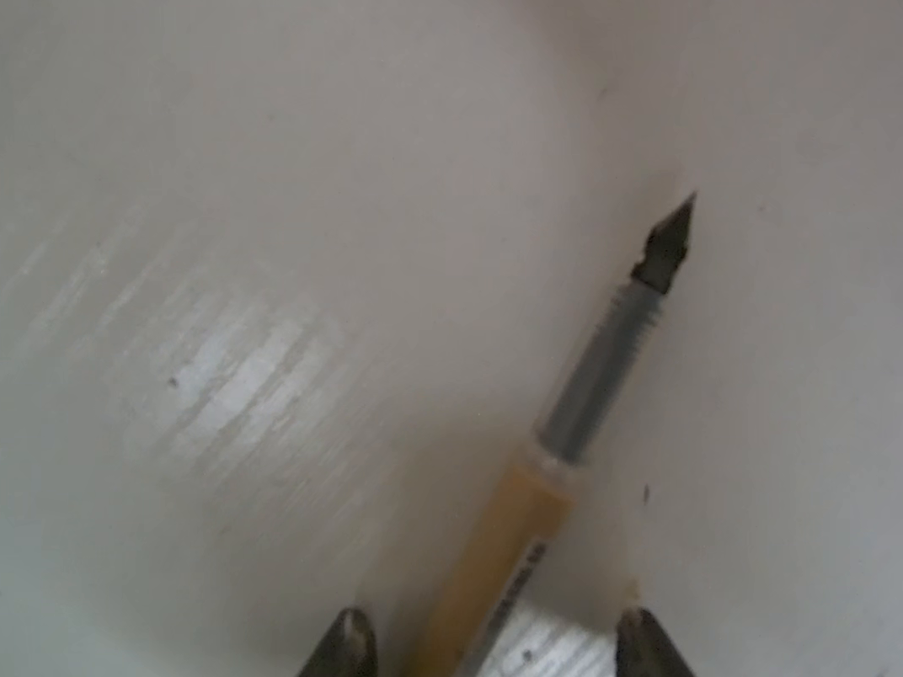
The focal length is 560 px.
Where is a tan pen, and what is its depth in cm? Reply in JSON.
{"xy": [530, 503], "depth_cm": 9.0}
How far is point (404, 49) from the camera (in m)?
0.080
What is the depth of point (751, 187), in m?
0.088
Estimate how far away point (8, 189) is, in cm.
7.9
